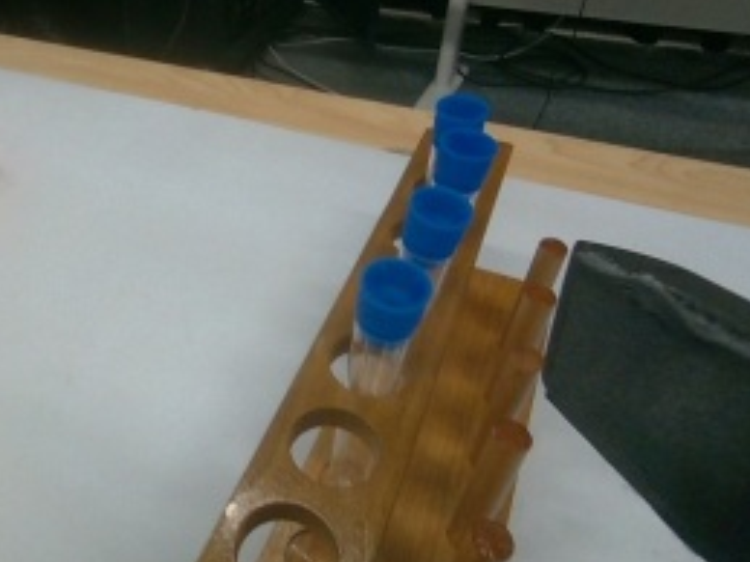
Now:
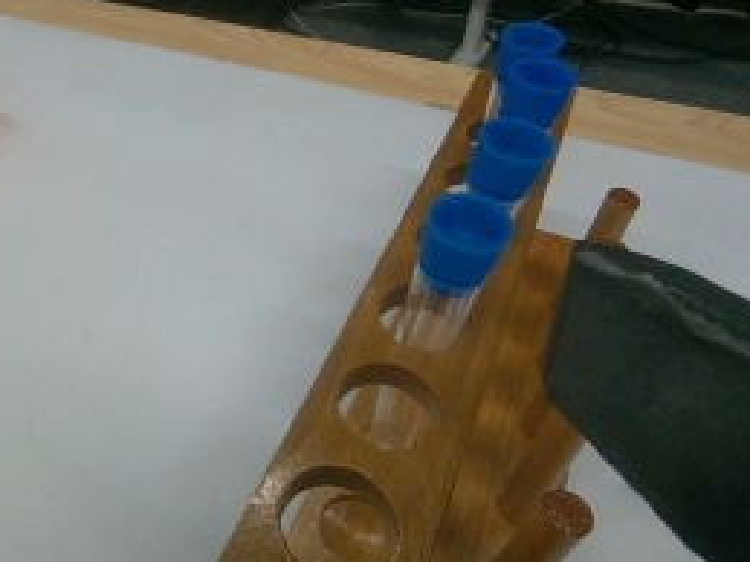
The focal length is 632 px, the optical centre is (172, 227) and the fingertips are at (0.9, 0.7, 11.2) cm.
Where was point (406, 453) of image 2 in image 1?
[349, 490]
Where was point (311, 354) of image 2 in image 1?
[276, 393]
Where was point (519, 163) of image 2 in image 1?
[444, 228]
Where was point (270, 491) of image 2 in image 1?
[227, 525]
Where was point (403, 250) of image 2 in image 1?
[350, 301]
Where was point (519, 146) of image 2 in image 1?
[444, 212]
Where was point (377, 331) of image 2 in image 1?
[326, 378]
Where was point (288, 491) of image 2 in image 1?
[244, 525]
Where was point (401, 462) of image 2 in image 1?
[344, 498]
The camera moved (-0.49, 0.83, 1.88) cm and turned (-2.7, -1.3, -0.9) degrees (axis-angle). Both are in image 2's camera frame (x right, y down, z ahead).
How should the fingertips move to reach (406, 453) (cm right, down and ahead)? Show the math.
In image 1: (349, 490)
Lens distortion: small
With the camera's turn undone = (349, 490) rotated by (2.7, 1.3, 0.9) degrees = (357, 460)
Shift in x = 357 - 406 = -49 px
Pixels from centre = 357 - 172 = 185 px
Depth = (focal length * move right - pixels from centre * move ahead) / shift = (632 * (-0.49) - 185 * 1.88) / (-49) = (-309.68 - 347.8) / (-49) = -657.48 / (-49) = 13.4 cm
Right of the camera = (x - centre x) * depth / focal length = (406 - 172) * 13.4 / 632 = 5.0 cm
Down from the camera = (y - centre y) * depth / focal length = (453 - 227) * 13.4 / 632 = 4.8 cm
Offset = (right, down, depth) - fingertips = (5.0, 4.8, 13.4) - (0.9, 0.7, 11.2) = (4.1, 4.1, 2.2) cm
Between the fingers? no
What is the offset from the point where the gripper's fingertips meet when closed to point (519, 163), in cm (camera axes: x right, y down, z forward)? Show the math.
In image 1: (444, 228)
Lens distortion: small
With the camera's turn undone = (444, 228) rotated by (2.7, 1.3, 0.9) degrees = (462, 202)
Shift in x = 462 - 519 = -57 px
Pixels from centre = 462 - 172 = 290 px
Depth = (focal length * move right - pixels from centre * move ahead) / shift = (632 * (-0.49) - 290 * 1.88) / (-57) = (-309.68 - 545.2) / (-57) = -854.88 / (-57) = 15.0 cm
Right of the camera = (x - centre x) * depth / focal length = (519 - 172) * 15.0 / 632 = 8.2 cm
Down from the camera = (y - centre y) * depth / focal length = (163 - 227) * 15.0 / 632 = -1.5 cm
Offset = (right, down, depth) - fingertips = (8.2, -1.5, 15.0) - (0.9, 0.7, 11.2) = (7.3, -2.2, 3.8) cm
Between the fingers? no
